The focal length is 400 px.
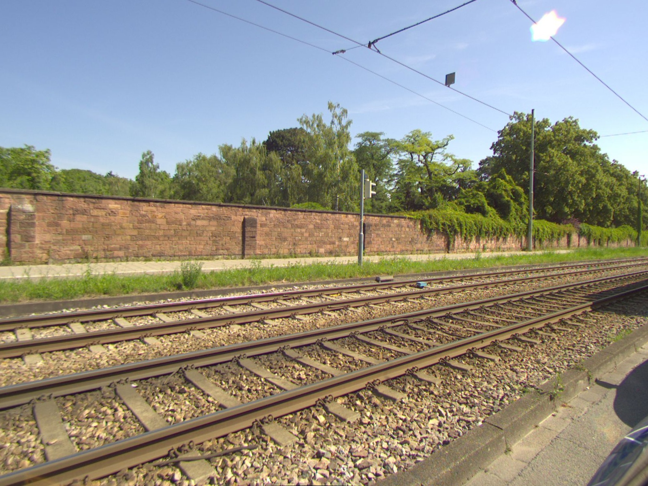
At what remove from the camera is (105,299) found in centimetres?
724

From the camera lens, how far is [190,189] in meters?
64.1

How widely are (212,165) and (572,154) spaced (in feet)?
173

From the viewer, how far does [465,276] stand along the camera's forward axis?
14.1 m

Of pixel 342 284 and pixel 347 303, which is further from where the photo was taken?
pixel 342 284

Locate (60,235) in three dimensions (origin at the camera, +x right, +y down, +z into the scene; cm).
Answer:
(-782, -20, 1172)

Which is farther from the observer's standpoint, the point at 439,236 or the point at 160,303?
the point at 439,236

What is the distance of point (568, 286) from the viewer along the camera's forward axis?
39.2 feet

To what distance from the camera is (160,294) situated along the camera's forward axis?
7896 mm

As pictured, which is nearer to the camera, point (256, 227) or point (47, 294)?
point (47, 294)

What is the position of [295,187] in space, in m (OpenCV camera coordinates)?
(-3.22, -5.99, 44.79)

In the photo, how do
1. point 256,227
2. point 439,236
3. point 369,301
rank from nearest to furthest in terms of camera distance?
point 369,301, point 256,227, point 439,236

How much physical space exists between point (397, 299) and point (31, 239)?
10.2m

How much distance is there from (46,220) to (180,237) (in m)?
4.00

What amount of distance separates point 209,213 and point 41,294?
8.27 metres

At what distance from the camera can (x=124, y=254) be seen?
42.3 feet

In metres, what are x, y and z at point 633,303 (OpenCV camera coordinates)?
(7.12, 1.34, 9.46)

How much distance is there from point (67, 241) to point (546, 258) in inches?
854

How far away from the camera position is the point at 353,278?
11493mm

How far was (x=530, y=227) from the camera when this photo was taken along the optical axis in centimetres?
3460

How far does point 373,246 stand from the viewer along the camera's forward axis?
20.9m

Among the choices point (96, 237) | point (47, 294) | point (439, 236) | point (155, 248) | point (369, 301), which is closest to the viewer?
point (47, 294)

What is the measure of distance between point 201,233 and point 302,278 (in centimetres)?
574
